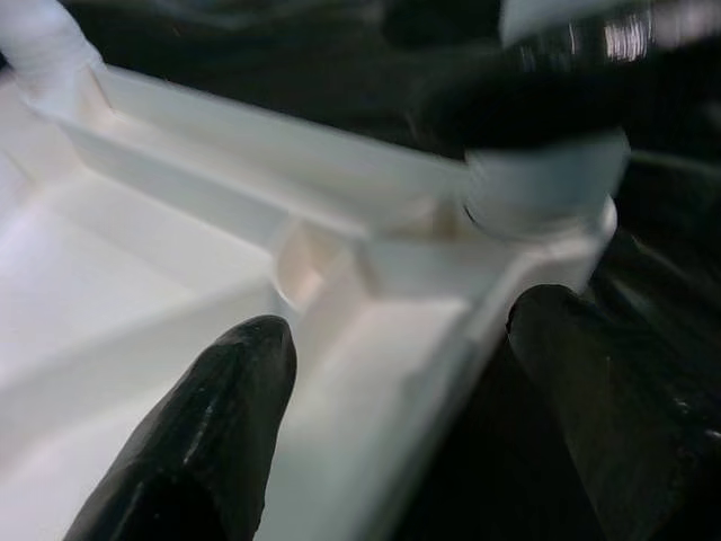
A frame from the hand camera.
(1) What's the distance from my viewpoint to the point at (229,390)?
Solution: Roughly 0.068 m.
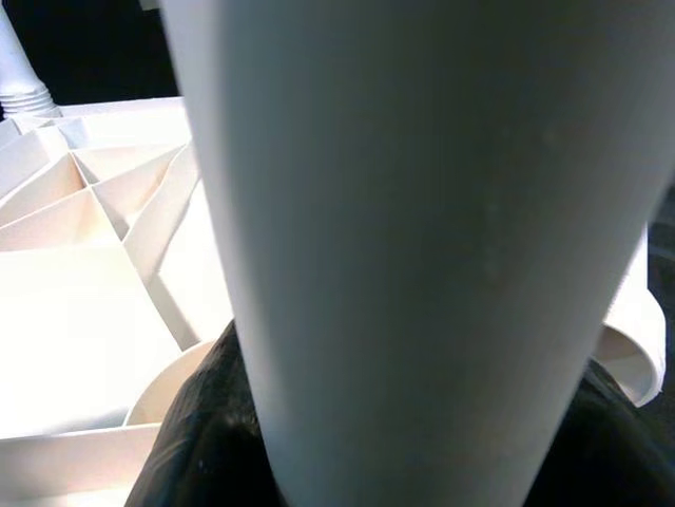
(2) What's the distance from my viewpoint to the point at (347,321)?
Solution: Roughly 0.051 m.
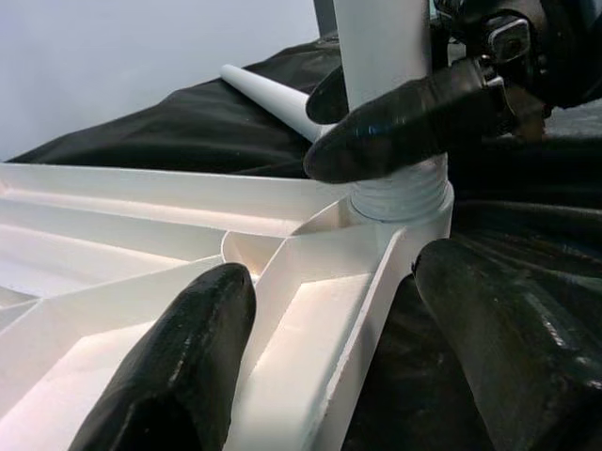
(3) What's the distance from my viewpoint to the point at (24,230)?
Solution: Roughly 0.308 m.
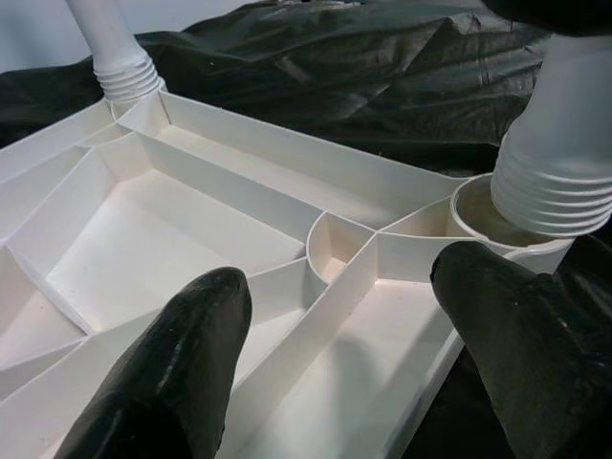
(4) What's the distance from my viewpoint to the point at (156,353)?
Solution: Roughly 0.063 m.
